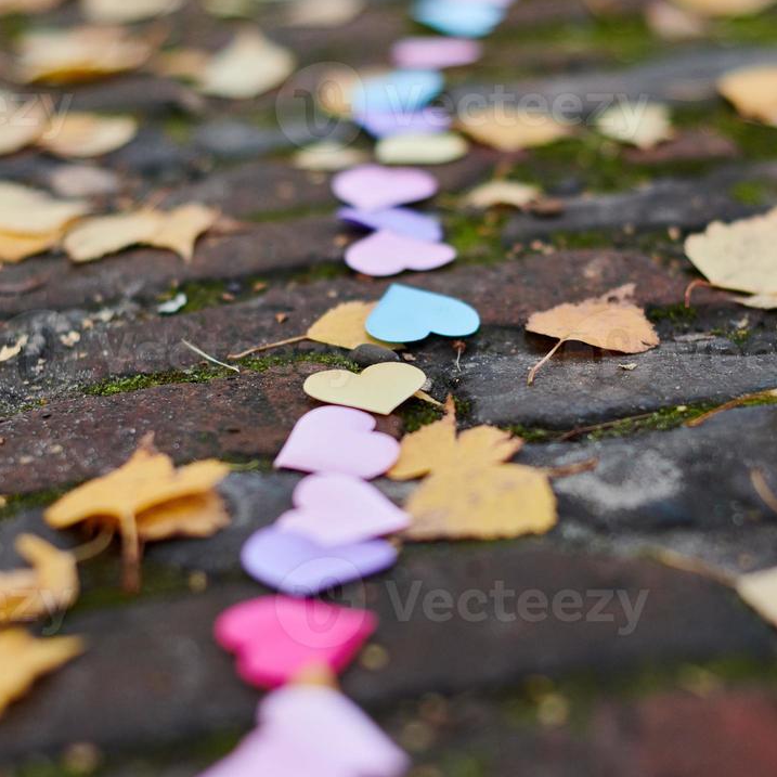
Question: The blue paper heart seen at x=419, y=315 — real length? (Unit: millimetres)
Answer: It's 33 mm long.

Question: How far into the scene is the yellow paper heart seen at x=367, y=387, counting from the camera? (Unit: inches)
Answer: That's 17.7 in.

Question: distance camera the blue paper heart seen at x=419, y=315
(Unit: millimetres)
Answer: The blue paper heart seen at x=419, y=315 sits about 482 mm away.

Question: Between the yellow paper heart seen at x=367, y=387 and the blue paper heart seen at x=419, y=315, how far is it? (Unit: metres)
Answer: My estimate is 0.043 m.

